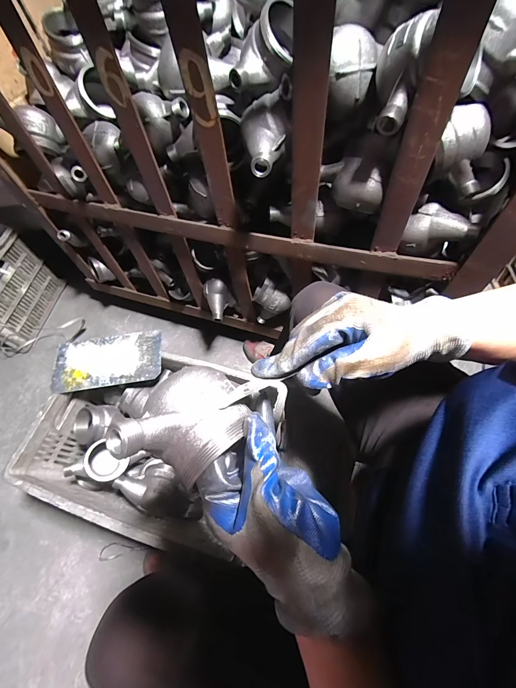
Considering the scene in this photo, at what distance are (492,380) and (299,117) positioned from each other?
1.189 feet

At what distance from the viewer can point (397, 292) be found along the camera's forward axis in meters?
0.560

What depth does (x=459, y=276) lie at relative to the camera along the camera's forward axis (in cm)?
45.9

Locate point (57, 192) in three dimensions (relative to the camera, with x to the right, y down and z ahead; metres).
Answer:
(-0.429, -0.324, 0.640)

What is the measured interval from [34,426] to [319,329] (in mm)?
636

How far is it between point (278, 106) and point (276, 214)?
0.149m

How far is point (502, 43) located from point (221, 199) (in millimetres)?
375

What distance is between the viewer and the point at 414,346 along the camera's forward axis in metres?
0.234

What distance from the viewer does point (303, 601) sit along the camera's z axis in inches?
6.95

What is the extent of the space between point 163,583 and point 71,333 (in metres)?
0.922

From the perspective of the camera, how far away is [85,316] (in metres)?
1.061

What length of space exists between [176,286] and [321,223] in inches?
20.24

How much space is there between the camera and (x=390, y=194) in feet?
1.303

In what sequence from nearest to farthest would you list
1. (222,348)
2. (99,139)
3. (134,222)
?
(99,139) < (134,222) < (222,348)

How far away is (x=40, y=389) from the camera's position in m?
0.939

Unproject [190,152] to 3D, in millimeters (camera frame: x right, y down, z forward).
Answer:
(-108, -304, 473)

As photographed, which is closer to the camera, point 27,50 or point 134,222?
point 27,50

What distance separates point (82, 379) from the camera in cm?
63.3

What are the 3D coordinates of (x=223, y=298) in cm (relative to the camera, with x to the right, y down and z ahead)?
(-8.3, -11.1, 72.3)

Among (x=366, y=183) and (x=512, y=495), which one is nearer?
(x=512, y=495)

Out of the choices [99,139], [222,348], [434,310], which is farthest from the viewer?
[222,348]

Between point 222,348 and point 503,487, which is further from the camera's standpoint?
point 222,348

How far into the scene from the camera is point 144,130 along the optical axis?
441 millimetres
